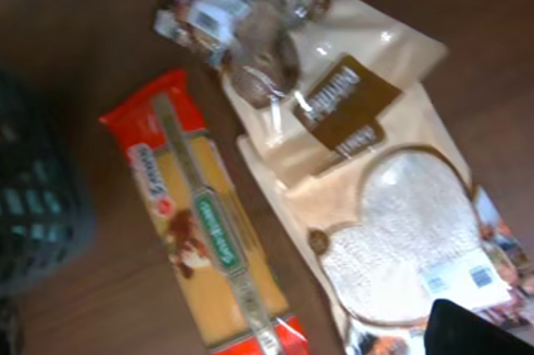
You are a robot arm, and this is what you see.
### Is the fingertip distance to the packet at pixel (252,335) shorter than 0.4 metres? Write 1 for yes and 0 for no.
1

